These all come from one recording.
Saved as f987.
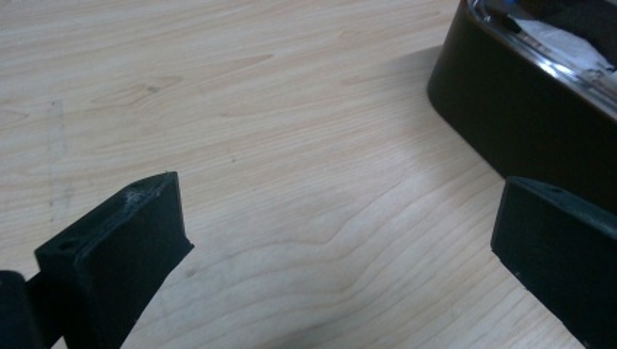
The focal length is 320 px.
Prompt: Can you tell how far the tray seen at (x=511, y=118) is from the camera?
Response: 17.0 cm.

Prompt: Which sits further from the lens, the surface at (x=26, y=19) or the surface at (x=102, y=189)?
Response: The surface at (x=26, y=19).

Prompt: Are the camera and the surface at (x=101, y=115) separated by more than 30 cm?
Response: No.

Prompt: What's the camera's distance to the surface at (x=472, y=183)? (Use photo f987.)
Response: 18.5 cm.

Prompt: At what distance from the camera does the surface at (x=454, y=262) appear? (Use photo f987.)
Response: 15.7 cm.

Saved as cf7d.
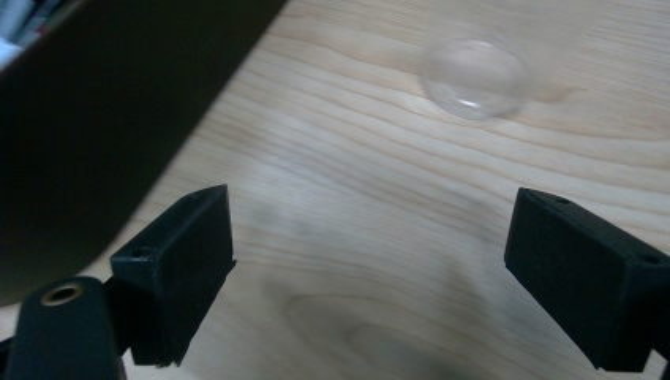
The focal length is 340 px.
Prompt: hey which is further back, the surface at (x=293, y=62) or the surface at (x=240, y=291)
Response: The surface at (x=293, y=62).

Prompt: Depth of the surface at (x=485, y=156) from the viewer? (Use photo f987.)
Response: 19.5 cm.

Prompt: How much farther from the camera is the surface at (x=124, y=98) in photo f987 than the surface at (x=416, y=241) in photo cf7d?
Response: 9.9 cm.

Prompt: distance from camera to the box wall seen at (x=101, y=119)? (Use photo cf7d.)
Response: 10.0 cm.

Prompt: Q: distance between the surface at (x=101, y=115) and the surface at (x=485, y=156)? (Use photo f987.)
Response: 24.9 cm.

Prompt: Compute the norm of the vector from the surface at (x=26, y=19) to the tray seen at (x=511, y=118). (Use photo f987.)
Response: 38.6 cm.

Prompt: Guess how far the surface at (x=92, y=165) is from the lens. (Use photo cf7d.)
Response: 10.2 cm.

